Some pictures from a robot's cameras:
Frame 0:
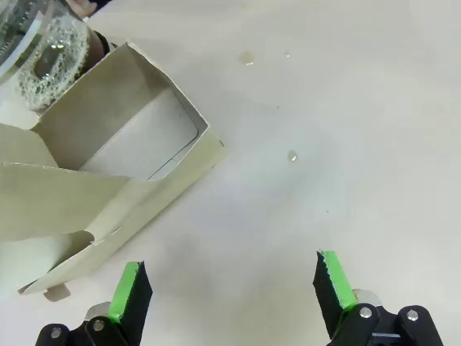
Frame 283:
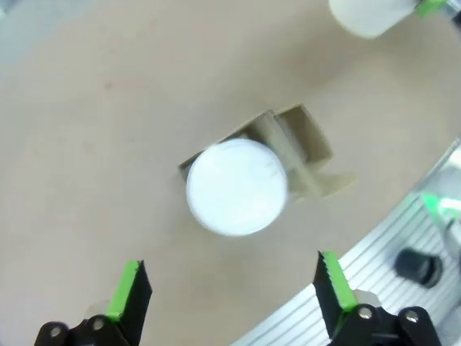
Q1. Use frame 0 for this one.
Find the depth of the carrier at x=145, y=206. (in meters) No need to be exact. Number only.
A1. 0.21

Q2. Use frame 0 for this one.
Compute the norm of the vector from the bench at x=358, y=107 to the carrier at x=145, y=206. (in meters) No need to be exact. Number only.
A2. 0.19

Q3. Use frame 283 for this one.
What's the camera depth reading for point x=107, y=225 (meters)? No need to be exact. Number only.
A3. 0.41

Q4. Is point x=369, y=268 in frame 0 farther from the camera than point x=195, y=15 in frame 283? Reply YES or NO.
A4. NO

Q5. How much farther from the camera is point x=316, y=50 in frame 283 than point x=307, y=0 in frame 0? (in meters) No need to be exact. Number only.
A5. 0.22

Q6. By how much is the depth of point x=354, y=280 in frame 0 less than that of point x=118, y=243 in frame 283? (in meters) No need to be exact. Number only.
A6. 0.19

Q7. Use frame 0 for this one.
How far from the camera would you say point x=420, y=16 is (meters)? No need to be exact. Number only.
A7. 0.24

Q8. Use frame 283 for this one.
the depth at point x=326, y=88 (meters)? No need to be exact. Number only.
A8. 0.47

